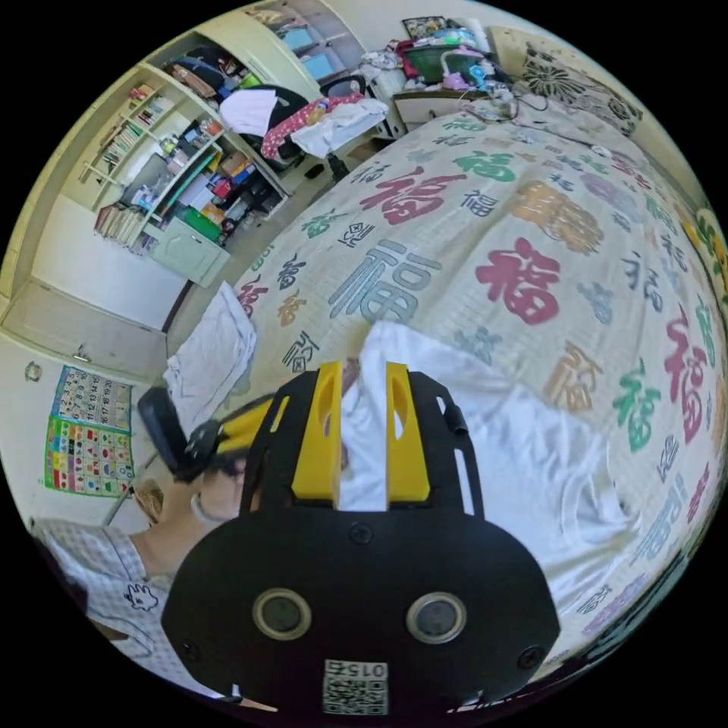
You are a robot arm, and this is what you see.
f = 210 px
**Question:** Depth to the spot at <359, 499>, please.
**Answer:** 24.6 centimeters.

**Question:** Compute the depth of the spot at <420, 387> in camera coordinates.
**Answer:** 9.8 centimeters.

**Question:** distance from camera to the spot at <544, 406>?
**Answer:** 18.9 centimeters.

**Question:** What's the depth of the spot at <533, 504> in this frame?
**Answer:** 16.5 centimeters.

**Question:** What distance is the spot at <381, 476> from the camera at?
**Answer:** 24.5 centimeters.

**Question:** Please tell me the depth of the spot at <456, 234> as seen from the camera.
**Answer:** 28.1 centimeters.

